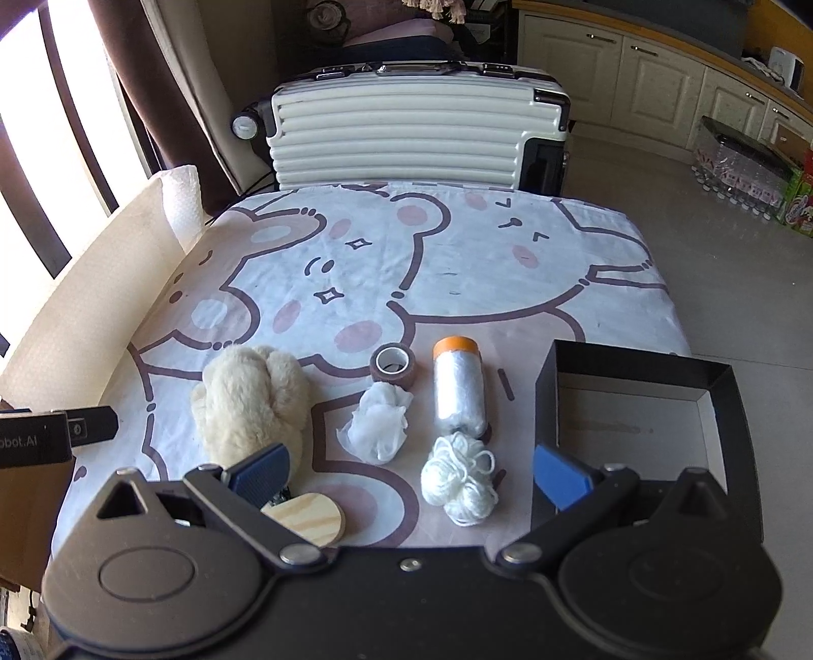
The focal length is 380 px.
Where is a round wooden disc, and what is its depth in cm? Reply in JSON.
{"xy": [309, 519], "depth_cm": 26.4}
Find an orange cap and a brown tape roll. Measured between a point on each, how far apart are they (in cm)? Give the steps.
Orange cap: pixel (456, 344), depth ≈ 33.7 cm
Brown tape roll: pixel (392, 362), depth ≈ 36.3 cm
Difference across the image ≈ 6.1 cm
Depth difference = 36.3 - 33.7 = 2.6 cm
Total distance = sqrt(difference across the image^2 + depth difference^2) = sqrt(6.1^2 + 2.6^2) = 6.6 cm
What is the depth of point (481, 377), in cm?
32.6
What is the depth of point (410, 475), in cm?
30.7
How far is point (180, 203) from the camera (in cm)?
49.7
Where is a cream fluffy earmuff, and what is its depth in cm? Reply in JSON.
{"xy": [252, 401], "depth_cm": 27.7}
